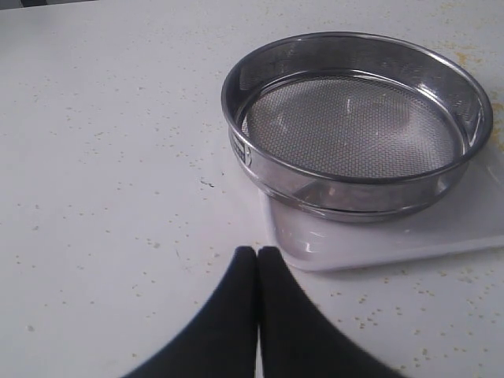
1. If the image were rotated by two quarter turns, would the sieve sit on the left or right?
Left.
2. To hold on to the sieve for as long as possible while panning, which way should the camera go, right or left?
Right.
